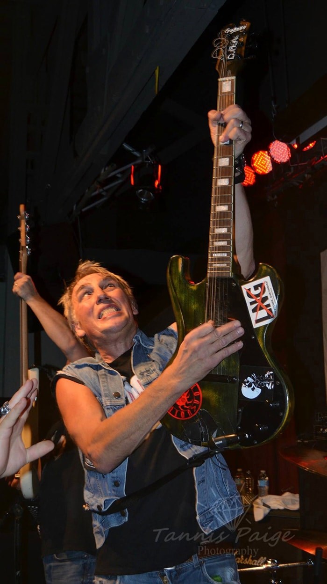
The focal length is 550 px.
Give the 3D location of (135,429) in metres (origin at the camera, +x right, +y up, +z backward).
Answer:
(-0.09, -0.45, -1.81)

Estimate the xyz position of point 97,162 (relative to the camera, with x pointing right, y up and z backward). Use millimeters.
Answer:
(-555, 1089, -4637)

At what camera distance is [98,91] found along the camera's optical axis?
404 cm

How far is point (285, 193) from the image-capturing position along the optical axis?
18.9 feet

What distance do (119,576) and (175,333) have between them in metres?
0.98

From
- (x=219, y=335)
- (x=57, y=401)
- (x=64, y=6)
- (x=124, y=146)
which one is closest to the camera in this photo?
(x=219, y=335)

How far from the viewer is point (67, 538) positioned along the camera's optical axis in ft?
8.05

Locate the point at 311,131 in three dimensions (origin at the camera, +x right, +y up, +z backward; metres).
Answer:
(1.32, 1.43, -4.93)

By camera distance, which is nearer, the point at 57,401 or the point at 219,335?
the point at 219,335

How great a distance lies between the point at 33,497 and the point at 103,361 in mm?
1290

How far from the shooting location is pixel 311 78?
4.79 m

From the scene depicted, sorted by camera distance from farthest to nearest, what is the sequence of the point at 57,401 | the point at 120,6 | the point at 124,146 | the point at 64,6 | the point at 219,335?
the point at 124,146
the point at 64,6
the point at 120,6
the point at 57,401
the point at 219,335

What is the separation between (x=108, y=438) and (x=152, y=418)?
0.17m

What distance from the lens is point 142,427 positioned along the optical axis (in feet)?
5.95

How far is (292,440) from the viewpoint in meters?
5.75

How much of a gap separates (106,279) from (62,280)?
2.81 meters

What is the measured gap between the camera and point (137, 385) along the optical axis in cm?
225

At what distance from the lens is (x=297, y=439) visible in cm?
396

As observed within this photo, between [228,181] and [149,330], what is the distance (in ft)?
18.8

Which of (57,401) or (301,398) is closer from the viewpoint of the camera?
(57,401)

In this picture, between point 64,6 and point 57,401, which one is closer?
point 57,401

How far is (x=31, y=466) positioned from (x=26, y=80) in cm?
460

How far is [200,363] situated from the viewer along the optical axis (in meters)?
1.73
